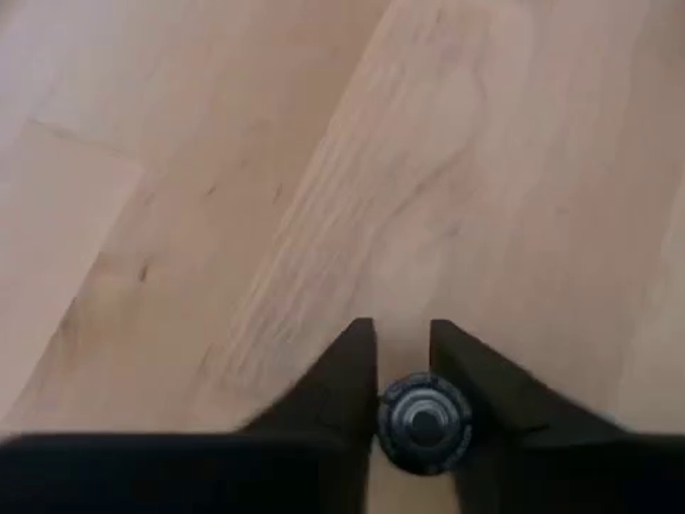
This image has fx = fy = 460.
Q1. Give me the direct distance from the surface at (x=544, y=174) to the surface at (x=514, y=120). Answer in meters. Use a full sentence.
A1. The surface at (x=544, y=174) and the surface at (x=514, y=120) sit about 0.018 m from each other.

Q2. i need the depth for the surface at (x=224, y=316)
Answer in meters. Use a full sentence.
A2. In camera coordinates, the surface at (x=224, y=316) has a depth of 0.127 m.

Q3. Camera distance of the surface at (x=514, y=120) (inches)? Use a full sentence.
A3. The depth of the surface at (x=514, y=120) is 5.0 in.

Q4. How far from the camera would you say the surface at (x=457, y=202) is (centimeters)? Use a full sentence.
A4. The surface at (x=457, y=202) is at a depth of 12.3 cm.

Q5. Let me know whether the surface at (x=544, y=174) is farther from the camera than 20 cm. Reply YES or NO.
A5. NO

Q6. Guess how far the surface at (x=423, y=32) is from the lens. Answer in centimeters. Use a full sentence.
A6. The surface at (x=423, y=32) is at a depth of 14.1 cm.

